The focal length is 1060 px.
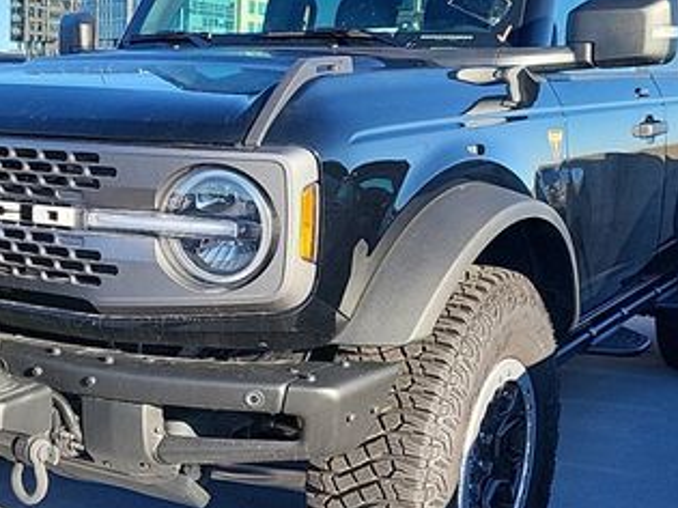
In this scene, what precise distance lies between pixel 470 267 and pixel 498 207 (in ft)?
0.63

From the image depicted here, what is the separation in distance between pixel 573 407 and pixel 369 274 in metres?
2.87

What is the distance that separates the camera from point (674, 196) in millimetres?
4503

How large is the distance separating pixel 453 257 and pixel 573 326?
1.02 m

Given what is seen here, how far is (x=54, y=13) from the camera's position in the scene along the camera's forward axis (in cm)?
3761

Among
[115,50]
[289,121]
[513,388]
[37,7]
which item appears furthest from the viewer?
[37,7]

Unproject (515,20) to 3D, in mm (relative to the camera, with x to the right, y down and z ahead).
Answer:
(557, -740, 3374)

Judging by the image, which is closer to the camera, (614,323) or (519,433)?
(519,433)

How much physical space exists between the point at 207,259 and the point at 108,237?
0.22 m

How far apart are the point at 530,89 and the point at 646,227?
1375 millimetres

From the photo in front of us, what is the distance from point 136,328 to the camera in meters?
2.25

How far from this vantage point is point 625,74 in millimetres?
3922

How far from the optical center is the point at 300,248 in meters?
2.14

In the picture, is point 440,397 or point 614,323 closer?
point 440,397

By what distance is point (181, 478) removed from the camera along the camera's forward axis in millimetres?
2330

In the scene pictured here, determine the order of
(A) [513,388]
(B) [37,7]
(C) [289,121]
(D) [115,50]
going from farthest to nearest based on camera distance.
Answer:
(B) [37,7], (D) [115,50], (A) [513,388], (C) [289,121]

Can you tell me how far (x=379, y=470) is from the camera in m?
2.41

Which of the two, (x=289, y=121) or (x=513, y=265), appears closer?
(x=289, y=121)

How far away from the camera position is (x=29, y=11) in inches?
1522

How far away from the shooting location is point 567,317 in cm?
318

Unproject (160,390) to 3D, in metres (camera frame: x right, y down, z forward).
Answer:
(-0.37, 0.28, 2.15)

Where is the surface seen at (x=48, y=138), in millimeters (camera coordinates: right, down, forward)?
(-628, -249, 2246)

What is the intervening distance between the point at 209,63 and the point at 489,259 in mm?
952
